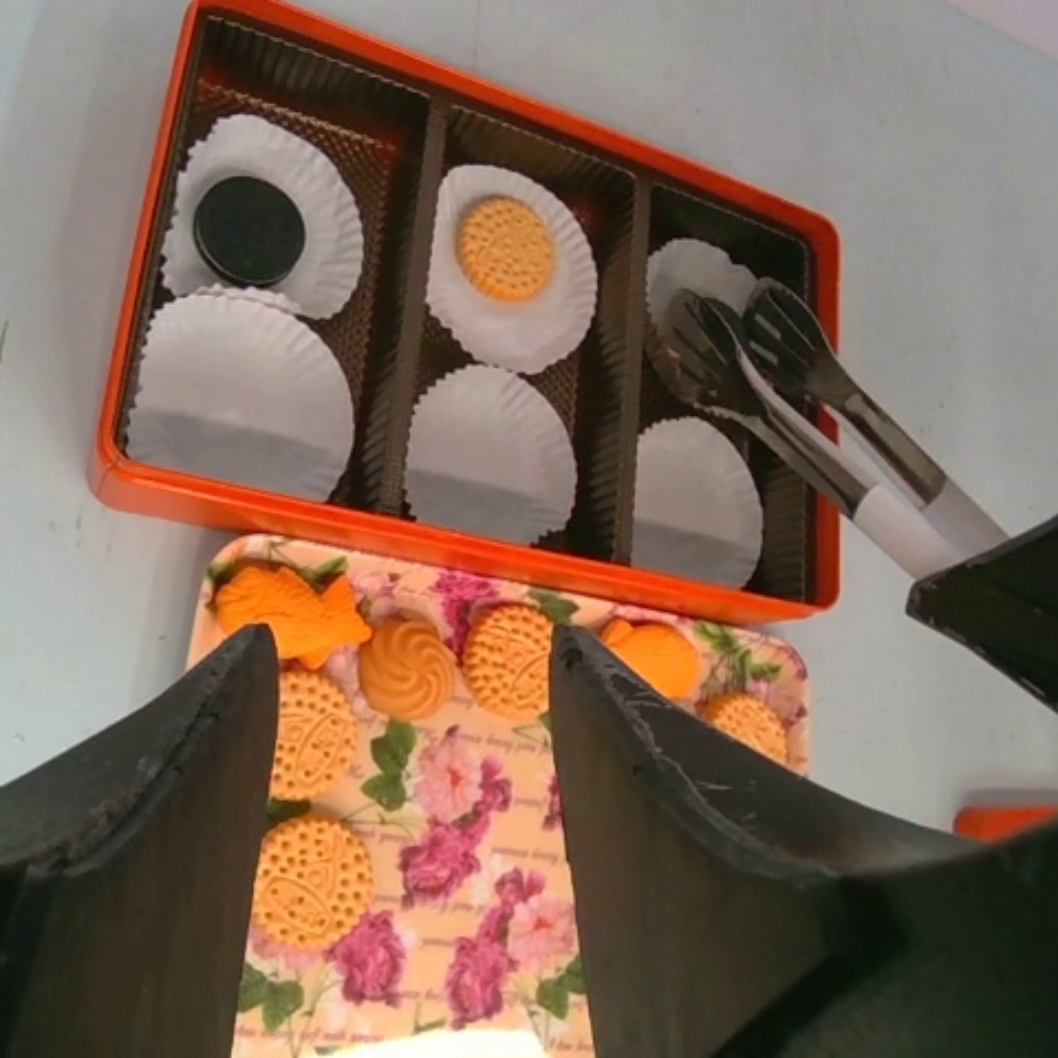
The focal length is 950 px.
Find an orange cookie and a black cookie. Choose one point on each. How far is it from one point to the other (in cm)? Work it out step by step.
Orange cookie: at (508, 247), depth ≈ 43.8 cm
Black cookie: at (250, 228), depth ≈ 38.9 cm
Gap in the image plane ≈ 11.1 cm
Depth gap = 43.8 − 38.9 = 4.9 cm
Total distance = √(gap in the image plane² + depth gap²) = √(11.1² + 4.9²) = 12.1 cm
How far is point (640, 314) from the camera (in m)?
0.421
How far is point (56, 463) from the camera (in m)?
0.357
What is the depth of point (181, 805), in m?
0.087
